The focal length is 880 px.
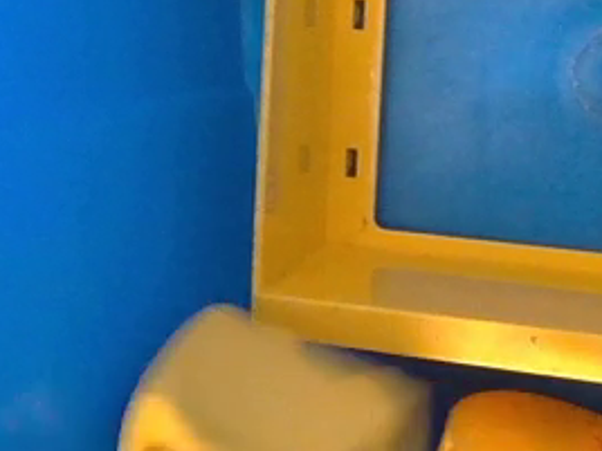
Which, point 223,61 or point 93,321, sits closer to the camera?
point 93,321

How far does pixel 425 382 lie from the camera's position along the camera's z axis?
0.431 feet

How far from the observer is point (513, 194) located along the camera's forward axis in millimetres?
141

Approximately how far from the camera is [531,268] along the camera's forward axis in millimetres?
139

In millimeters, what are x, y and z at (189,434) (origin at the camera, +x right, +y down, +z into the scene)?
(-14, 26, 111)

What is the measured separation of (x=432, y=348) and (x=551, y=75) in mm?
49

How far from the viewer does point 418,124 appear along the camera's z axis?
0.471 feet

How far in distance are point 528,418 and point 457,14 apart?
63 mm

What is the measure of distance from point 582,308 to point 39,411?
73mm

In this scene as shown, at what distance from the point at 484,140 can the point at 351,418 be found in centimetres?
5.2

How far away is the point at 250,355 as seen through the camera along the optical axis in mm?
122

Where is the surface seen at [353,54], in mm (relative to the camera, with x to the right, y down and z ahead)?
(9, -28, 142)

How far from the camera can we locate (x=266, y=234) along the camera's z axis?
12.7 cm

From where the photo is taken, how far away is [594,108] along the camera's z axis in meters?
0.134

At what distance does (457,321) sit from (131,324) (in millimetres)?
47

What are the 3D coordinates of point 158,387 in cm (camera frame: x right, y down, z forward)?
(-1.9, 2.1, 11.7)

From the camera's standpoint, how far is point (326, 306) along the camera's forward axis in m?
0.122

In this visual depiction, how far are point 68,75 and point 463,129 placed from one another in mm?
64

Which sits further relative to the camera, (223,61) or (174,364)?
(223,61)

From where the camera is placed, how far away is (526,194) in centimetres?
14.0

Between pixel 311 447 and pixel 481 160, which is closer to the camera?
pixel 311 447
